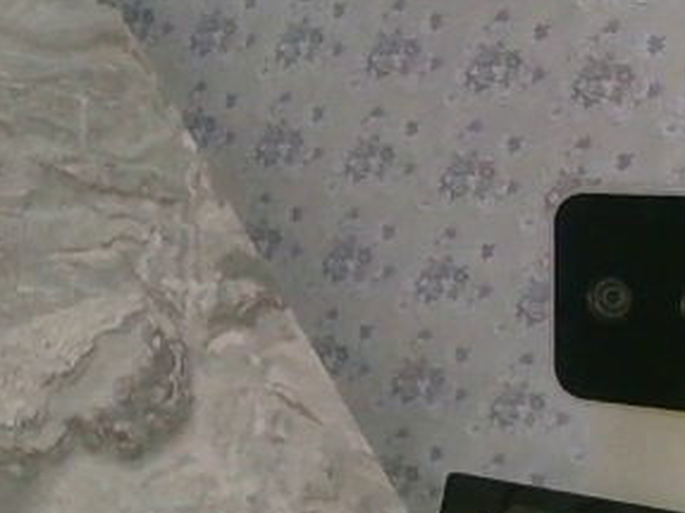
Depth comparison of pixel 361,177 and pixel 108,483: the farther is pixel 361,177.
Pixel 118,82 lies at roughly 73.9 centimetres from the camera.
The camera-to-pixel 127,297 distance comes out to 62.5 centimetres.
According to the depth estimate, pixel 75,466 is 52.9 centimetres from the camera.
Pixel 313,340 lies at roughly 80.0 centimetres from the camera.
